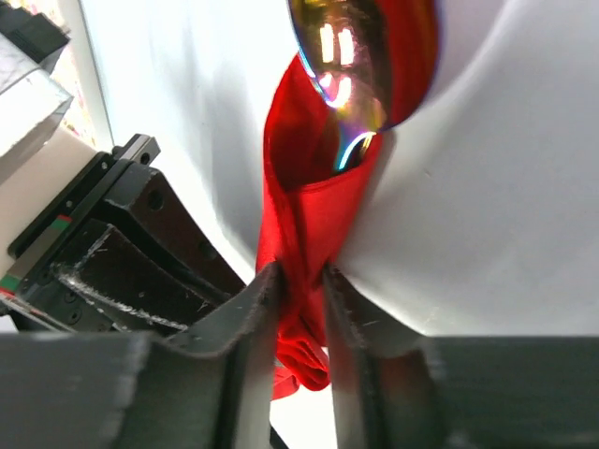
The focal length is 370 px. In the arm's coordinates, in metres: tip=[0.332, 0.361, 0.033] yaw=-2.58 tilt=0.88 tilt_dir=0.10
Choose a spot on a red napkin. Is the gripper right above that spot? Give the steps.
Red napkin: pixel (311, 205)
Spot straight below the gripper: (326, 254)
Gap right in the picture ≈ 0.013 m (measured parallel to the ground, though from here the point appears left of the landing spot)
Gap up in the picture ≈ 0.036 m
Picture right, in the arm's axes = (cos(yaw), sin(yaw)) = (cos(-2.58), sin(-2.58)) = (-0.846, -0.533)
Picture up, in the arm's axes = (-sin(yaw), cos(yaw)) = (0.533, -0.846)
Move = gap right × picture right + gap up × picture up = 0.013 × (-0.846, -0.533) + 0.036 × (0.533, -0.846) = (0.008, -0.037) m
New position = tip + move = (0.332, 0.361) + (0.008, -0.037) = (0.340, 0.324) m
Length of the move = √(0.008² + (-0.037)²) = 0.038 m
Lined up (within 0.02 m)? 0.038 ≥ 0.02, so no
